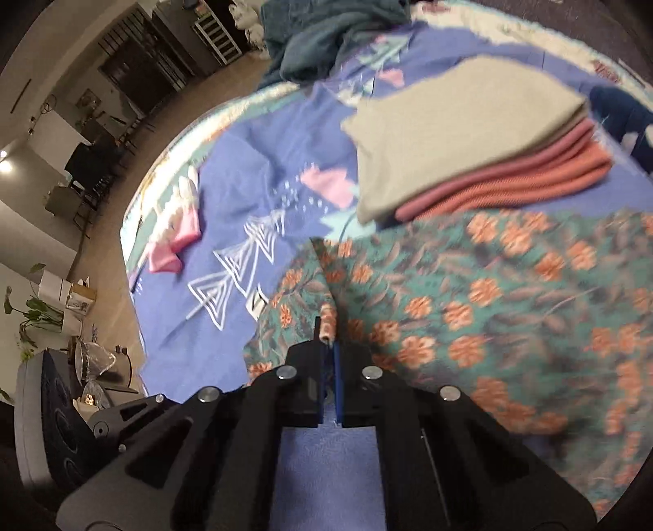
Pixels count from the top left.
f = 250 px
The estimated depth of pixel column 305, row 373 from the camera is 3.3 in.
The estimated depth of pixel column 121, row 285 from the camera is 63.2 in.
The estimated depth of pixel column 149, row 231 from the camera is 17.8 in.
